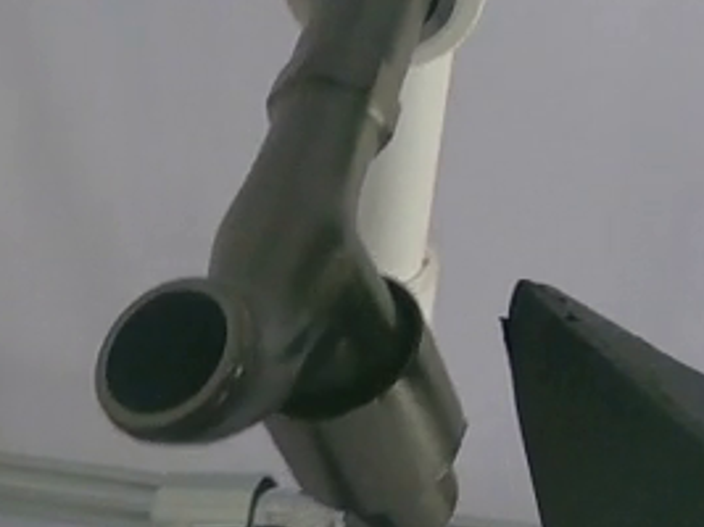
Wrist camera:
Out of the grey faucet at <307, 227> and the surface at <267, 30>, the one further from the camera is the surface at <267, 30>.
